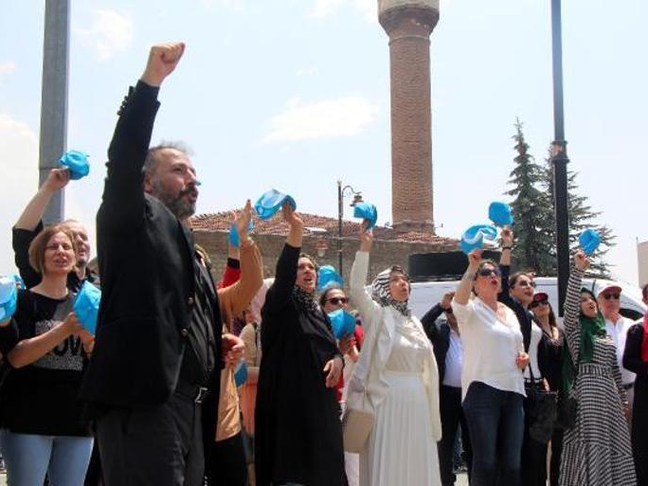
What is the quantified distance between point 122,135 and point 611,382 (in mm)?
5613

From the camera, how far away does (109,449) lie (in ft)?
9.85

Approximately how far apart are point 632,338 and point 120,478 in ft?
17.8

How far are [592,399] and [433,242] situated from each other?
2974cm

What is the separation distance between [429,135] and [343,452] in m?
33.8

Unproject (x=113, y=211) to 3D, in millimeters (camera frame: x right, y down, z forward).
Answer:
(-748, -111, 2937)

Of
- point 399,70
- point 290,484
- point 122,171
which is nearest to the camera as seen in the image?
point 122,171

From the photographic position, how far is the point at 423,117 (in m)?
38.0

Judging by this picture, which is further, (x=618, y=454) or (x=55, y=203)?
(x=618, y=454)

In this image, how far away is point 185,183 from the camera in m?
3.41

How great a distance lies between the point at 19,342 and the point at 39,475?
704 millimetres

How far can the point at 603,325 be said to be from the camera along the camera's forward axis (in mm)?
7343

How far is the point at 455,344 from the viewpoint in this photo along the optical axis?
26.7 ft

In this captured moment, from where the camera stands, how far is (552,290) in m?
11.2

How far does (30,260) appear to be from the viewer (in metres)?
4.78

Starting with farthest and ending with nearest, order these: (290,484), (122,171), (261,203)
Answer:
(290,484) > (261,203) > (122,171)

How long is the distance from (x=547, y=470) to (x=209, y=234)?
24.6 meters

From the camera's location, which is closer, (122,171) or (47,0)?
(122,171)

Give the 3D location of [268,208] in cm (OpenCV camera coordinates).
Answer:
(-30, -18, 441)

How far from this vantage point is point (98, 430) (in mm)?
3098

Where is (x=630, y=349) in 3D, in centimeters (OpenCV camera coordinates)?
(266, 92, 713)

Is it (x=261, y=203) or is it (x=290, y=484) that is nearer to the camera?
(x=261, y=203)

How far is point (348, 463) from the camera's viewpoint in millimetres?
6838
